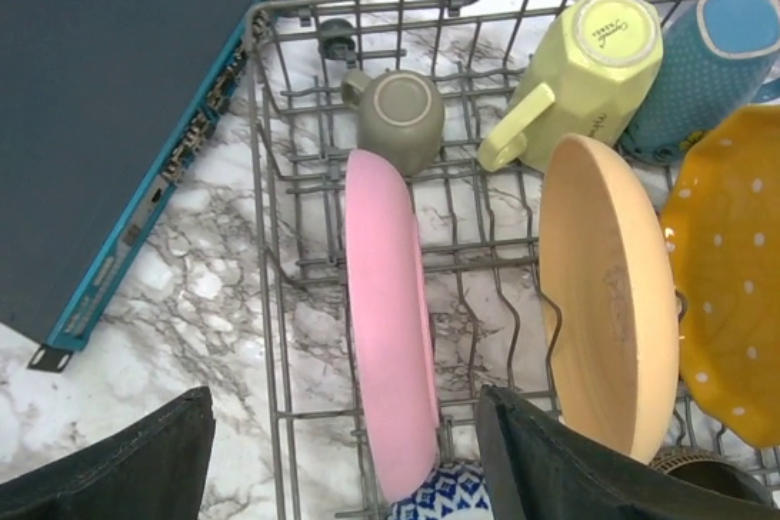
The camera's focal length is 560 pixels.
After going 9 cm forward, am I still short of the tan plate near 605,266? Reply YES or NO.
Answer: YES.
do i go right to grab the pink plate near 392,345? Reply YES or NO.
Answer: YES.
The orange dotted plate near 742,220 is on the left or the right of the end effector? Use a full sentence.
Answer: To reach the orange dotted plate near 742,220, the hand has to go right.
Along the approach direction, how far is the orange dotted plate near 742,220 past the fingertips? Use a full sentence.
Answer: The forward distance from the fingertips along the gripper's axis to the orange dotted plate near 742,220 is 19.1 cm.
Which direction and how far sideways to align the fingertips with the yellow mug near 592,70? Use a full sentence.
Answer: The side-to-side move that centers the gripper on the yellow mug near 592,70 is 13.8 cm right.
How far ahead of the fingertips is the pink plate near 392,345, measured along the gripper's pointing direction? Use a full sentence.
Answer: For the fingertips to be even with the pink plate near 392,345, the arm must advance 6.7 cm.
